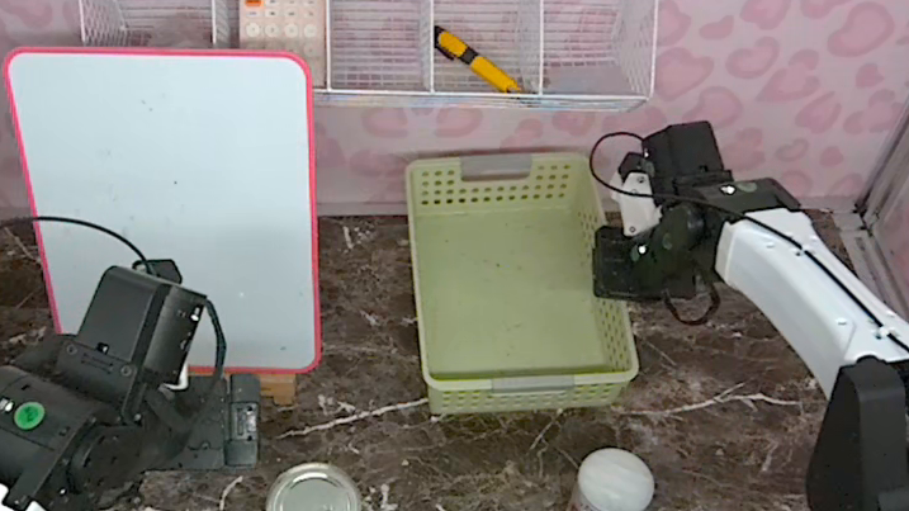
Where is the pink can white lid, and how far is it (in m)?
(615, 485), 0.849 m
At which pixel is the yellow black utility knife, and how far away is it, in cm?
(457, 47), 100.4 cm
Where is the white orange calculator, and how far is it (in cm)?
(282, 0), 96.5 cm
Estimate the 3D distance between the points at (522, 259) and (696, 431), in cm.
26.9
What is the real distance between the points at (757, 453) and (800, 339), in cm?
39.0
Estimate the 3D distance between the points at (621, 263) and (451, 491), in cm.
29.0
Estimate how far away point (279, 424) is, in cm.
103.5
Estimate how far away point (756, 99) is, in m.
1.150
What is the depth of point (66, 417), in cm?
48.2
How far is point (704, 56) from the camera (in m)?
1.102
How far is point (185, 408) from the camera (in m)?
0.645
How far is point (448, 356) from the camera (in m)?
1.080
